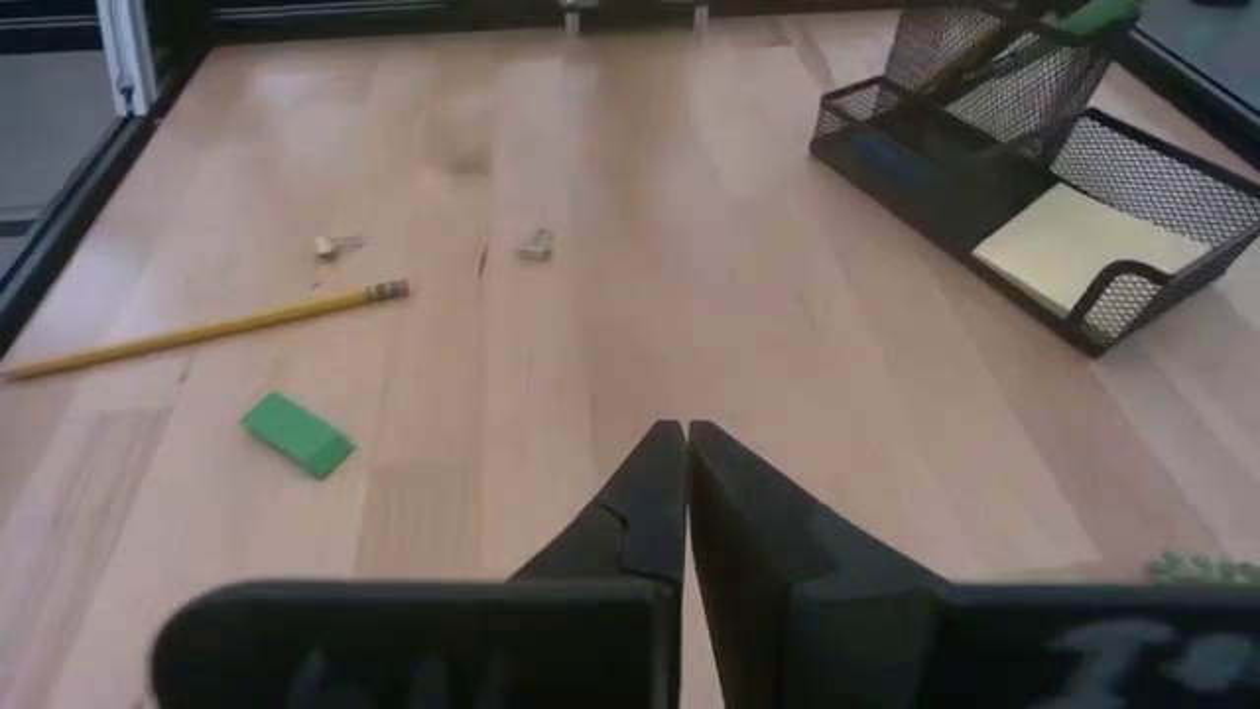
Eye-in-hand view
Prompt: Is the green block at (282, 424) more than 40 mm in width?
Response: No

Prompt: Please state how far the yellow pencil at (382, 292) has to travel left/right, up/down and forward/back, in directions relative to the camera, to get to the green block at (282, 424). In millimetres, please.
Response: Left 23 mm; down 62 mm; back 55 mm

